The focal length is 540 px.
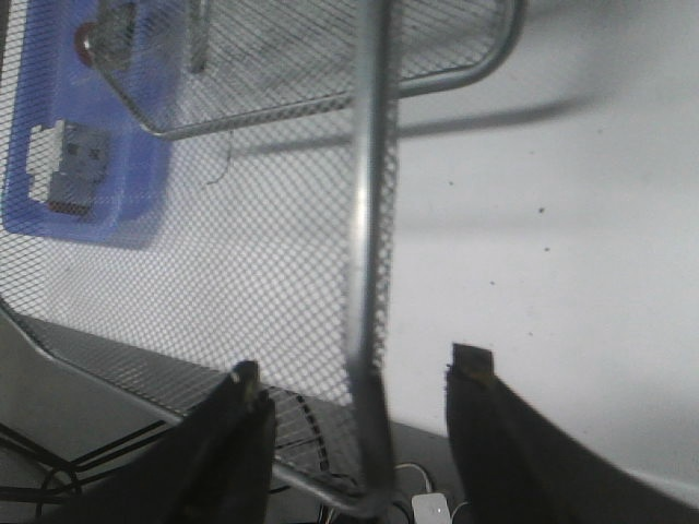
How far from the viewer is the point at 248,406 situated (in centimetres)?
10.2

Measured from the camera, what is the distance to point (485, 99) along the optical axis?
0.23m

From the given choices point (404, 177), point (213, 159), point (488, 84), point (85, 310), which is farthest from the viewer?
point (85, 310)

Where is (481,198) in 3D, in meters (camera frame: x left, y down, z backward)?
(-0.055, -0.021, -0.221)

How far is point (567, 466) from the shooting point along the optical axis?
2.82 inches

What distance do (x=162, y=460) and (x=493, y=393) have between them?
0.05m

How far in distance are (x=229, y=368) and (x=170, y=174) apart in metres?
0.15

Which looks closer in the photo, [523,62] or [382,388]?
[382,388]

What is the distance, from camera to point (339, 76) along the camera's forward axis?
11.11 inches

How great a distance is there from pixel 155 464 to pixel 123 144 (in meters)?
0.40

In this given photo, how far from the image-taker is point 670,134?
0.18 meters

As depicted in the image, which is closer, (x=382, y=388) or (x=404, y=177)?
(x=382, y=388)

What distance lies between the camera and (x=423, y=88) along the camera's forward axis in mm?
193

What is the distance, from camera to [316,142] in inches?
11.42

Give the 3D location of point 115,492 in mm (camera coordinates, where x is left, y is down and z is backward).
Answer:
(29, 31, -69)

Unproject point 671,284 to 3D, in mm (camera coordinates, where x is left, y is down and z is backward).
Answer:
(-104, 11, -173)

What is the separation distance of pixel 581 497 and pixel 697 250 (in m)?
0.14

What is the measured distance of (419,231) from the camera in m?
0.24

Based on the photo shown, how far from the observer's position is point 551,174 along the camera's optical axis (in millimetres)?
203

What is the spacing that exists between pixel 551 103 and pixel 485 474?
6.20 inches

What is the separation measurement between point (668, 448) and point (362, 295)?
0.13m

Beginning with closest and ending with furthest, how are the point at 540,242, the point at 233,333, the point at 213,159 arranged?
the point at 540,242, the point at 233,333, the point at 213,159

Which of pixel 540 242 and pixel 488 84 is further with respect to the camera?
pixel 488 84
